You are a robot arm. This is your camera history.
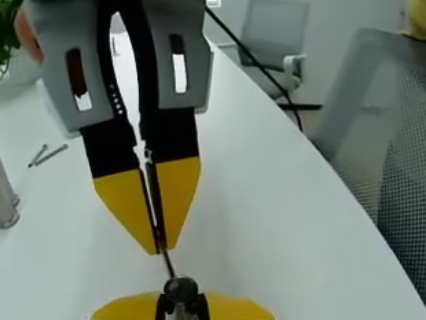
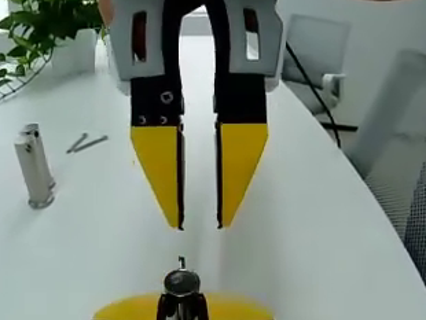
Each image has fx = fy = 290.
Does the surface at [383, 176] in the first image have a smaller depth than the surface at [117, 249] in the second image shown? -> no
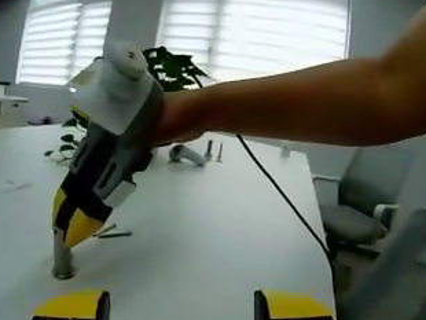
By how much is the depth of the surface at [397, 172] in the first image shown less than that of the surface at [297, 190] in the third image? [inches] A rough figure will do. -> 24
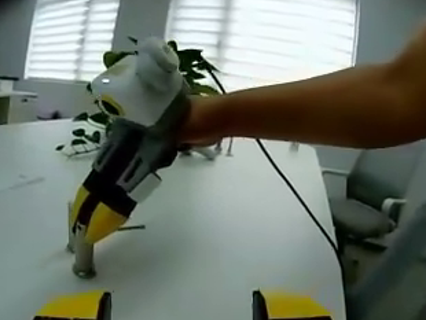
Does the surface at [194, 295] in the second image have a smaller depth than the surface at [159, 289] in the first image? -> yes
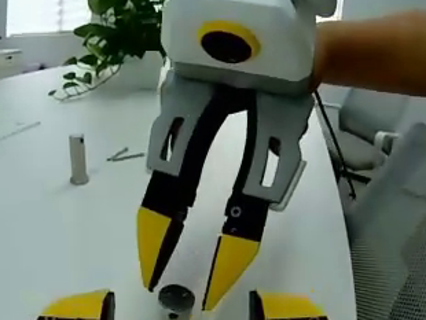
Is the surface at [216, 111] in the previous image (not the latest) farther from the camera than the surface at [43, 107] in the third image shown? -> no
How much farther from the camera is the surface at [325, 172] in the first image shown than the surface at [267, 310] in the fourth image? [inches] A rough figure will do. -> 8
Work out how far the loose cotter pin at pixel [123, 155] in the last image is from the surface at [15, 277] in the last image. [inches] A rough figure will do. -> 10
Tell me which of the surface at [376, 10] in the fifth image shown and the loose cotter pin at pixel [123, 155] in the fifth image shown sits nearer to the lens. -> loose cotter pin at pixel [123, 155] in the fifth image shown
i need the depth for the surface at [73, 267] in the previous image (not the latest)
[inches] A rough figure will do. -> 11
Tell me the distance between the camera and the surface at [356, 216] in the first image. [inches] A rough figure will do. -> 9
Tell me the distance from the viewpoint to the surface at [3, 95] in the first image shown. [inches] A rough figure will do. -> 23
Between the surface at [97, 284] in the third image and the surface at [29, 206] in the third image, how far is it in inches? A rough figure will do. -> 9
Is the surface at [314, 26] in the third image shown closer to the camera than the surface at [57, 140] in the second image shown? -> no
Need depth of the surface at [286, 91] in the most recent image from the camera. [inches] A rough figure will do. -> 6
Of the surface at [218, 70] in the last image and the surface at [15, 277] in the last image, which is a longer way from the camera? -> surface at [15, 277] in the last image
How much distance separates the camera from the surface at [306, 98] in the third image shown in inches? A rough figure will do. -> 10
